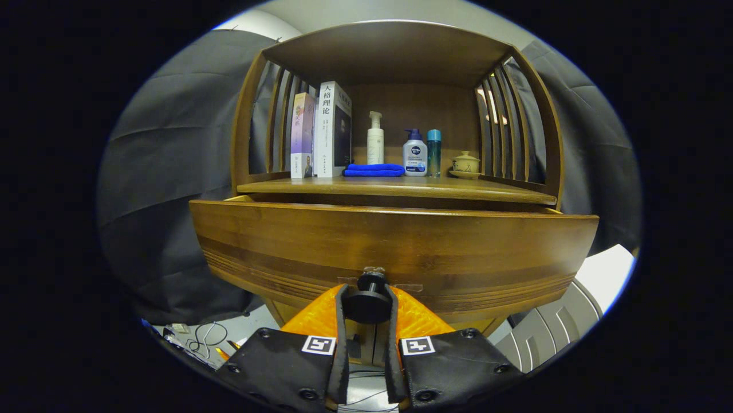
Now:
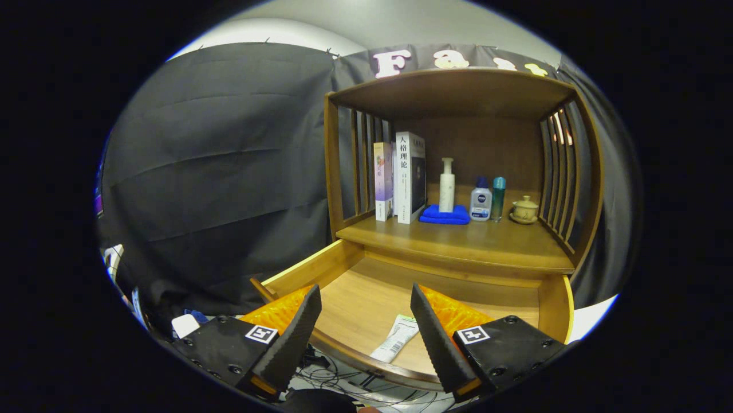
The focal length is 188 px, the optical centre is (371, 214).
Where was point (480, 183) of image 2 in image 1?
[413, 134]
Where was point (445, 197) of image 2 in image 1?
[374, 152]
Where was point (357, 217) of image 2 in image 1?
[267, 174]
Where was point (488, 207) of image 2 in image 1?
[424, 160]
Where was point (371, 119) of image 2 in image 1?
[297, 81]
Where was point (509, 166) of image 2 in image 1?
[442, 127]
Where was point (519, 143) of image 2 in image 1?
[454, 105]
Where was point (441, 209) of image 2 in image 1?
[369, 163]
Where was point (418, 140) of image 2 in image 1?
[344, 95]
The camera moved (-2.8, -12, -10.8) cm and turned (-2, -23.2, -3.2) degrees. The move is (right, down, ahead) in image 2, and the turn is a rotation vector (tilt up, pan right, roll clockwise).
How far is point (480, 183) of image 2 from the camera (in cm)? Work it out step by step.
In image 1: (413, 134)
Lens distortion: too large to triangulate
Depth by eye ~ 41.5 cm
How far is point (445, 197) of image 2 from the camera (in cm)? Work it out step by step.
In image 1: (374, 152)
Lens distortion: too large to triangulate
Depth by eye ~ 47.2 cm
